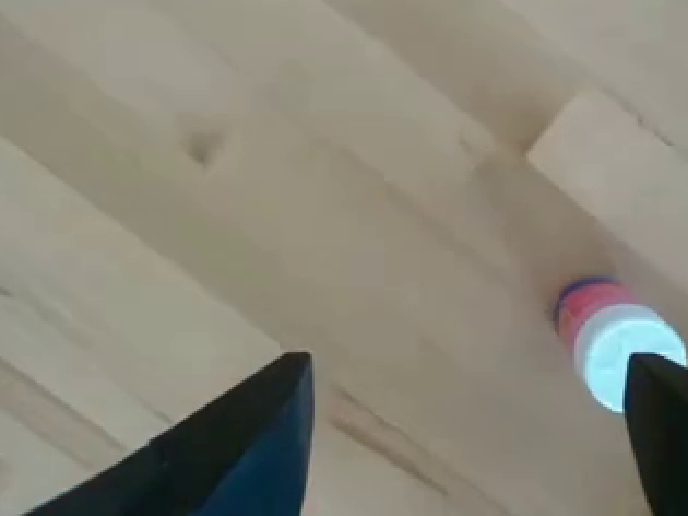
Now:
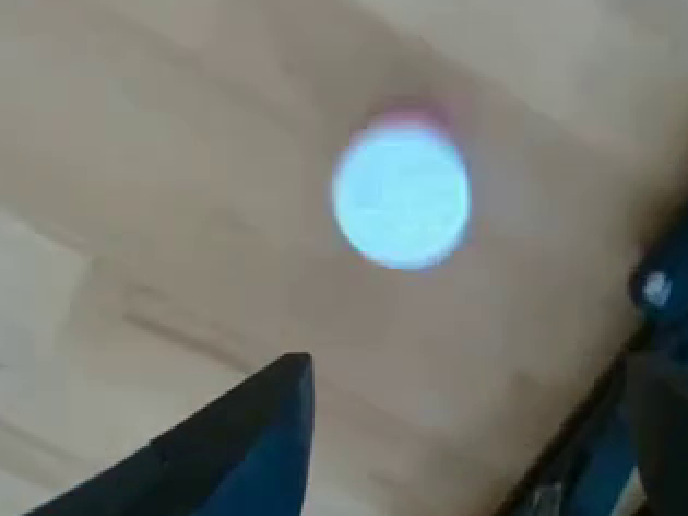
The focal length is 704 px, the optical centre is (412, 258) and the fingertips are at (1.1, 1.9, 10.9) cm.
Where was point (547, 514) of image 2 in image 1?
out of view
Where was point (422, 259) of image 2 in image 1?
[605, 398]
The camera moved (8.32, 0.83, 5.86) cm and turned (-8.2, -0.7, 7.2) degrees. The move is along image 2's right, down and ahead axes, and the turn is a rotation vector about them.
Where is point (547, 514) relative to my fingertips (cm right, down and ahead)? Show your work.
In image 1: out of view, so can't triangulate
Estimated depth ≈ 27.7 cm
Right of the camera = (x − centre x) × depth / focal length = (547 − 412) × 27.7 / 704 = 5.3 cm
Down from the camera = (y − centre y) × depth / focal length = (514 − 258) × 27.7 / 704 = 10.1 cm
Offset = (right, down, depth) − fingertips = (5.3, 10.1, 27.7) − (1.1, 1.9, 10.9) = (4.2, 8.2, 16.8) cm
Between the fingers? no
